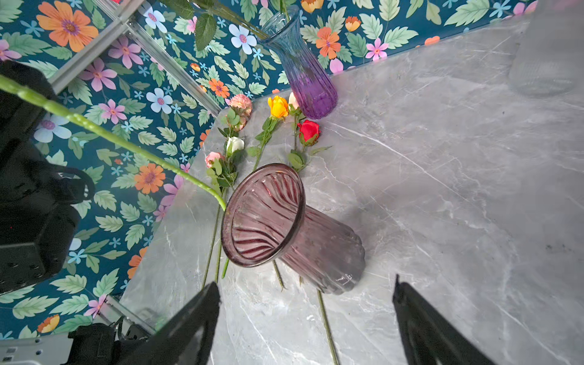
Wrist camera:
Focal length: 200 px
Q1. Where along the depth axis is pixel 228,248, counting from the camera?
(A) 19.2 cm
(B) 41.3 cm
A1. A

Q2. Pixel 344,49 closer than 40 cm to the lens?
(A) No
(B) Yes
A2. A

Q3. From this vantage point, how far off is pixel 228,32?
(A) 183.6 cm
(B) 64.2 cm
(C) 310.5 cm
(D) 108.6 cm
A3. B

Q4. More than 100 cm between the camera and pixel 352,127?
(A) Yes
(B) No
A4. B

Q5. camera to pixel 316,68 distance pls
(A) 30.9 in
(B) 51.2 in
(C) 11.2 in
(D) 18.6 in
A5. D

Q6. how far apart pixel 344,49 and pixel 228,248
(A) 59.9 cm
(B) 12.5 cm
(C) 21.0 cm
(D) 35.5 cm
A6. A

